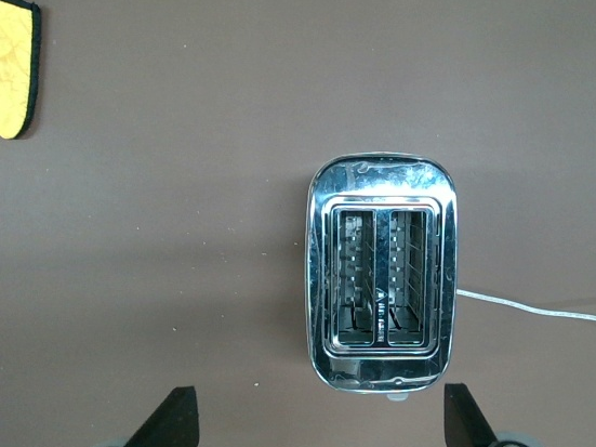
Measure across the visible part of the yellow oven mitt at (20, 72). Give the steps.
Actual size ≈ 17.2 cm
Endpoints: (20, 1), (20, 134)
Size in pixels = 134 − 1 = 133 px
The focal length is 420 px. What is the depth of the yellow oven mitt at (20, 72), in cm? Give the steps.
Depth = focal length × actual size / size in pixels = 420 × 17.2 / 133 = 54.3 cm
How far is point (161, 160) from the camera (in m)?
0.586
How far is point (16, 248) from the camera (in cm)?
59.4
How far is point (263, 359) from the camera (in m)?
0.618
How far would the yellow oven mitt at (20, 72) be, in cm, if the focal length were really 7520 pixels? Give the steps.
Depth = focal length × actual size / size in pixels = 7520 × 17.2 / 133 = 972.5 cm
